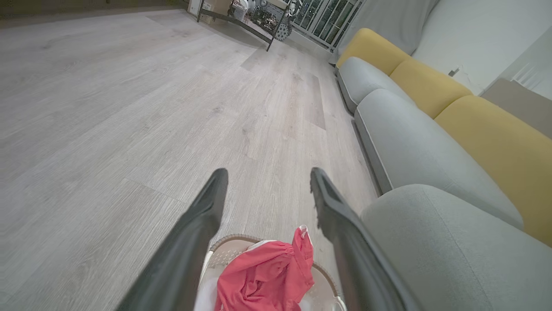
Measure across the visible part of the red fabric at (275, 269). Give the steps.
Real size ≈ 18.2 cm
Opposite edges: (224, 269), (310, 269)
Apparent size = 310 − 224 = 86 px
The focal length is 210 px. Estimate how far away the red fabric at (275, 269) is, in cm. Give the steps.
Distance from the camera = focal length × real size ÷ apparent size = 210 × 18.2 ÷ 86 = 44.4 cm
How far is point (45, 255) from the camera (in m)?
0.392
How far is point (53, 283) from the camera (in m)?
0.369
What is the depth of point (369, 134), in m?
1.435
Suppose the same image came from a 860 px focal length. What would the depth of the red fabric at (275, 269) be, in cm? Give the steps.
Distance from the camera = focal length × real size ÷ apparent size = 860 × 18.2 ÷ 86 = 182.0 cm
